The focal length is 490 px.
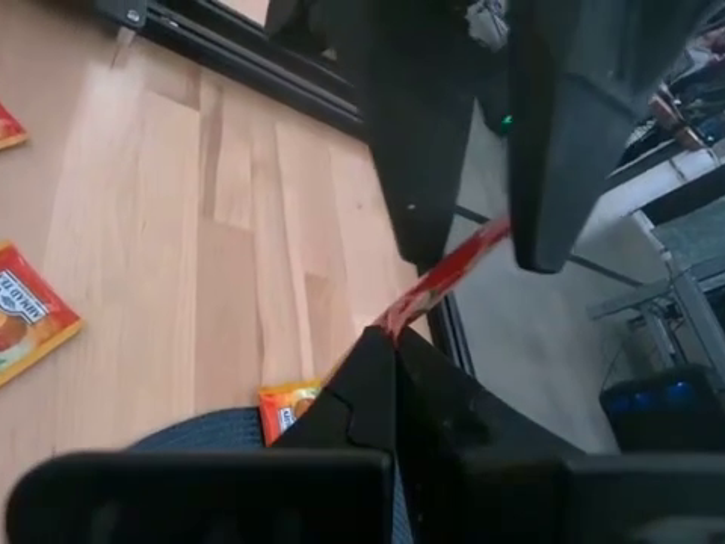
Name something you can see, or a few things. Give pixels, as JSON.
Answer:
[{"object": "red packet", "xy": [407, 309]}]

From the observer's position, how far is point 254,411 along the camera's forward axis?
0.319m

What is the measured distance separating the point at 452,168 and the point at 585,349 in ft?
8.141

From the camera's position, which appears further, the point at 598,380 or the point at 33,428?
the point at 598,380

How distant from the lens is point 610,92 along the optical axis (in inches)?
3.66

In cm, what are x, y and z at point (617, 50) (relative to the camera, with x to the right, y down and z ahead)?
(4.6, -4.0, 9.1)

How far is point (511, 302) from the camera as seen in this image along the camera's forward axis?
2069 millimetres

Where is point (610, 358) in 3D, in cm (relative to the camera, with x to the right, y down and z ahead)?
(118.9, 41.8, 242.8)

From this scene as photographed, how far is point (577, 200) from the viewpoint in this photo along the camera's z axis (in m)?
0.099

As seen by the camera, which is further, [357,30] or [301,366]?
[301,366]

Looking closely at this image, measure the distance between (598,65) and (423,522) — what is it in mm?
83

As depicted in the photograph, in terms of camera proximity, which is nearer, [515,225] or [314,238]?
[515,225]

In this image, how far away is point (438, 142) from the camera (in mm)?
128

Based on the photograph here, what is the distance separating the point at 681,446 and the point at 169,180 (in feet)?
7.151

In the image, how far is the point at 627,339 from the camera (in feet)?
8.570

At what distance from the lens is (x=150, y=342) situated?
0.290 metres

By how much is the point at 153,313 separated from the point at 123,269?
1.31 inches

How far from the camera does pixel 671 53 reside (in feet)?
0.333
